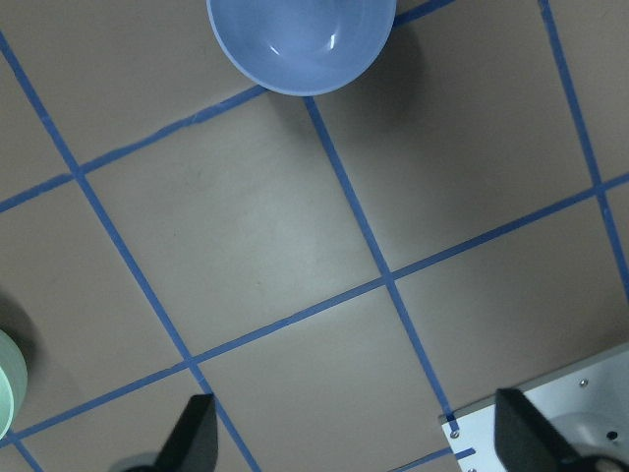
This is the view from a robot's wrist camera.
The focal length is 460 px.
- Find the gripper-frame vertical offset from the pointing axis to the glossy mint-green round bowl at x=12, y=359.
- Go 9.7cm down.
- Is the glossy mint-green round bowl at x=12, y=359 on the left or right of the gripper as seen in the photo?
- From what I can see, left.
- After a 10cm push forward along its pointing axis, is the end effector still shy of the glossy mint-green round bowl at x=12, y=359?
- Yes
